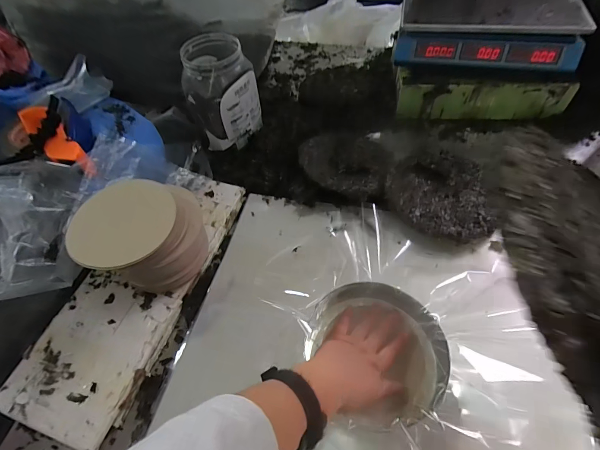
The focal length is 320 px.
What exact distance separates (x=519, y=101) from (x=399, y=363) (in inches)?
24.54

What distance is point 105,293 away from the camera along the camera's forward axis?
511mm

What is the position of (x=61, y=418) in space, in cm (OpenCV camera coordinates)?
(-30.7, 24.9, 41.3)

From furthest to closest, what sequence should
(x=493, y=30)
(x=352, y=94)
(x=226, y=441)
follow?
1. (x=352, y=94)
2. (x=493, y=30)
3. (x=226, y=441)

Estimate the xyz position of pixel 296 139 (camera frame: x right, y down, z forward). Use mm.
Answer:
(-7, -178, 666)

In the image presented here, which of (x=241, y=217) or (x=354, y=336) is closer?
(x=354, y=336)

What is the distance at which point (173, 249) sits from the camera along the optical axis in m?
0.431

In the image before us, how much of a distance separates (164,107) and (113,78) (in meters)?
0.100

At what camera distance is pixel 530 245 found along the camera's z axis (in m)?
0.126

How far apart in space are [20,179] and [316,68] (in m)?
0.739

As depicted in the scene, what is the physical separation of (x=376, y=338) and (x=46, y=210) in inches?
20.04

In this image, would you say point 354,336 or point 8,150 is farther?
point 8,150

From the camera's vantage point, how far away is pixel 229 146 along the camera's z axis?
0.673 metres

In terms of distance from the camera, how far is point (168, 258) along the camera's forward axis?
0.428 metres

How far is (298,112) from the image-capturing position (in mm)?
743

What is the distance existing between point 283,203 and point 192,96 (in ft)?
0.853

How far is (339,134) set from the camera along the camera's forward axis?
0.695m

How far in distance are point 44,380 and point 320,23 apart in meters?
2.164

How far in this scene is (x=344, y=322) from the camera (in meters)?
0.456

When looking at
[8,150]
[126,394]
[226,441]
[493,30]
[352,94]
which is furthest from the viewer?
[352,94]

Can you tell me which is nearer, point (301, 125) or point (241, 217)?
point (241, 217)

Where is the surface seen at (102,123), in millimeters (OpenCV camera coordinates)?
(-361, -186, 588)

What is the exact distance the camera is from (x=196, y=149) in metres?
0.679
